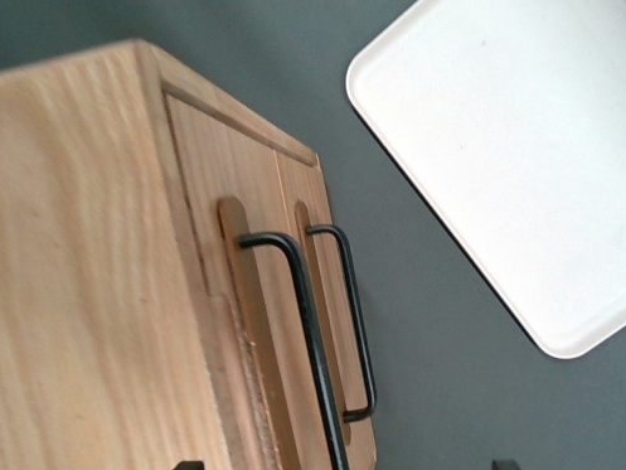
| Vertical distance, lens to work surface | 52 centimetres |
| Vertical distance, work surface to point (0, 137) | 33 centimetres |
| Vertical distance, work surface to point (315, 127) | 0 centimetres |
